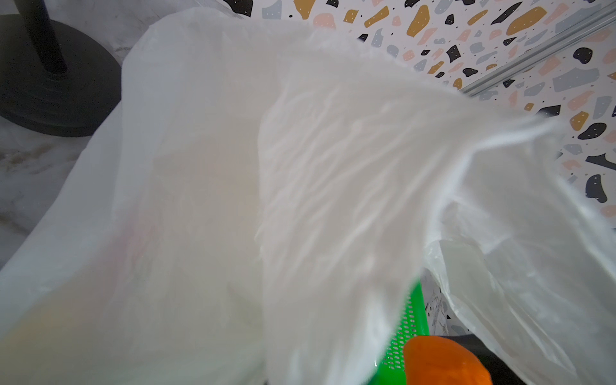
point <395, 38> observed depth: 0.503 m
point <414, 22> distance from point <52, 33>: 0.587 m
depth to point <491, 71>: 0.623 m
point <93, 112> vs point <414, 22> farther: point <414, 22>
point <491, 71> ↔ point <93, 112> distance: 0.895 m
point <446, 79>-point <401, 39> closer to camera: point <401, 39>
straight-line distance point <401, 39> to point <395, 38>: 0.016 m
